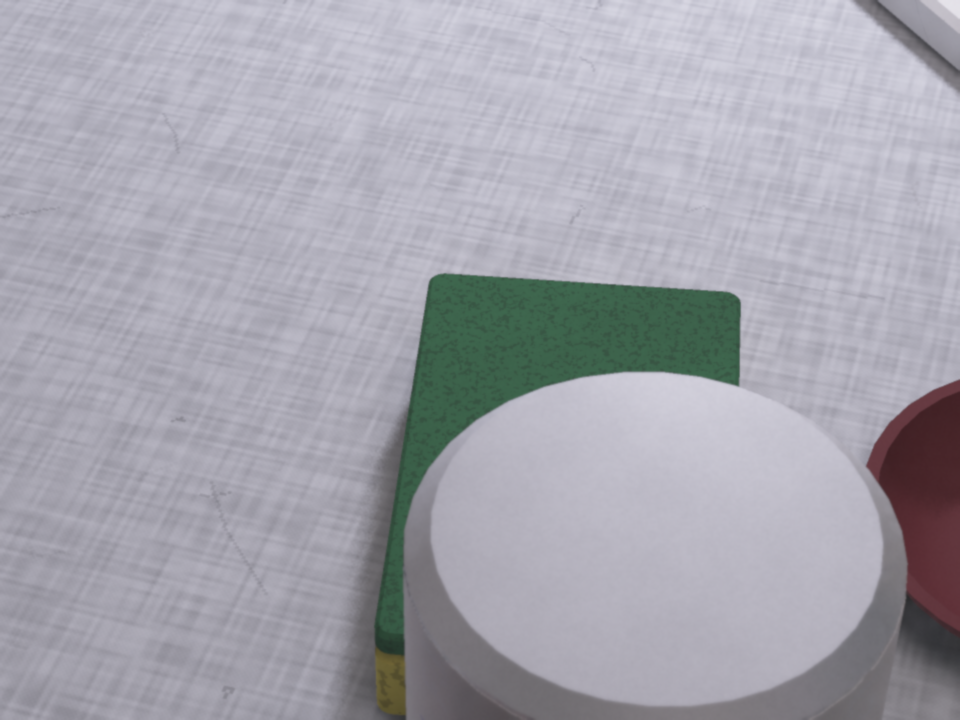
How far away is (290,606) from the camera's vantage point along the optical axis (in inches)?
19.09

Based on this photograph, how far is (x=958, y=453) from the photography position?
50.6 cm

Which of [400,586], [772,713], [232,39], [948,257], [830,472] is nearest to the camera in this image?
[772,713]

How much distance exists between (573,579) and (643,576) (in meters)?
0.010

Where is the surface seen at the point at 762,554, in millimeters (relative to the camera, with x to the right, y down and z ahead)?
(41, 28, 348)

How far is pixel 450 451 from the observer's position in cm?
36.6

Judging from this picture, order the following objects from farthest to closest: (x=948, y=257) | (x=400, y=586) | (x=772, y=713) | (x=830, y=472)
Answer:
1. (x=948, y=257)
2. (x=400, y=586)
3. (x=830, y=472)
4. (x=772, y=713)

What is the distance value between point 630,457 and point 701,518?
0.016m

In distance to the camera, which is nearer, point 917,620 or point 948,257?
point 917,620

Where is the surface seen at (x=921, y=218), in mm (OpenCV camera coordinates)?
(105, -34, 574)

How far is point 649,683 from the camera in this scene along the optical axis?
1.086 feet

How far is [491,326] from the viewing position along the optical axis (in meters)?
0.509

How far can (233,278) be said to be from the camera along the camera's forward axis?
557 mm

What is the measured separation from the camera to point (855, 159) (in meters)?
0.591

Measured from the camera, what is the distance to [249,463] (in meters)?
0.514

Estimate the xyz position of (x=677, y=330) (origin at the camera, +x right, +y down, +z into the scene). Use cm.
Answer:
(4.2, -0.6, 50.8)

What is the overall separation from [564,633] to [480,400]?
159mm

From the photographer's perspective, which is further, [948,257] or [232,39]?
[232,39]

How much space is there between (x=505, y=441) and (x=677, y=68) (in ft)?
0.889

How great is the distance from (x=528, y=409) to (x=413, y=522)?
0.027m

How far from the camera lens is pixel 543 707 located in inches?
13.04

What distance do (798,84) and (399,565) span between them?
211 millimetres
